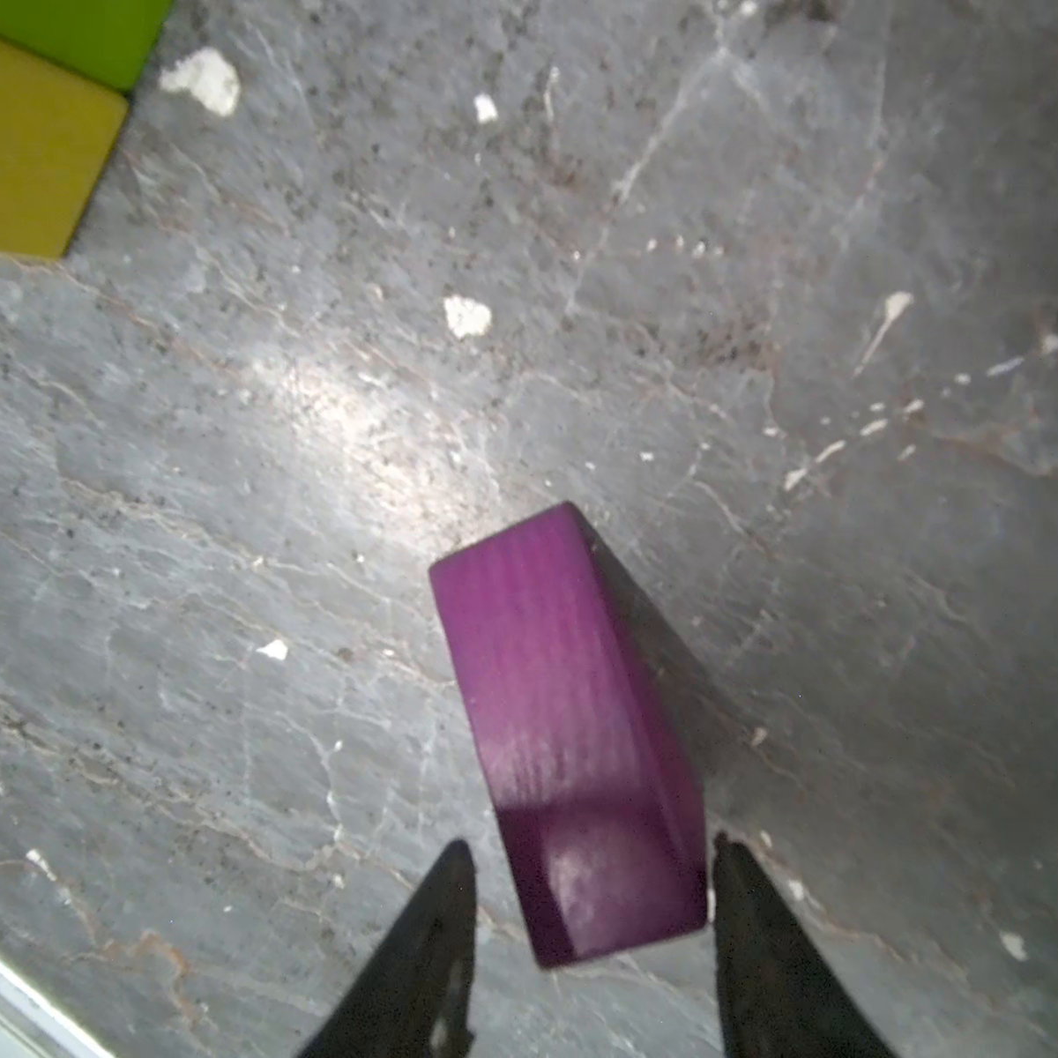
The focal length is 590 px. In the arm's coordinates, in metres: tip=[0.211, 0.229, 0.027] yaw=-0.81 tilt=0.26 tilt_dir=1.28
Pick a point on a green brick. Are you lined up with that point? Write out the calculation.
Green brick: at (96, 38)
Going straight down, the gripper lands at: (607, 868)
Gap right in the picture ≈ -0.074 m
Gap up in the picture ≈ 0.115 m
Picture right, in the arm's axes = (cos(yaw), sin(yaw)) = (cos(-0.81), sin(-0.81)) = (0.689, -0.724)
Picture up, in the arm's axes = (-sin(yaw), cos(yaw)) = (0.724, 0.689)
Move = gap right × picture right + gap up × picture up = -0.074 × (0.689, -0.724) + 0.115 × (0.724, 0.689) = (0.032, 0.133) m
Goal = tip + move = (0.211, 0.229) + (0.032, 0.133) = (0.243, 0.362) m
Length of the move = √(0.032² + 0.133²) = 0.137 m
Lined up (within 0.02 m)? 0.137 ≥ 0.02, so no
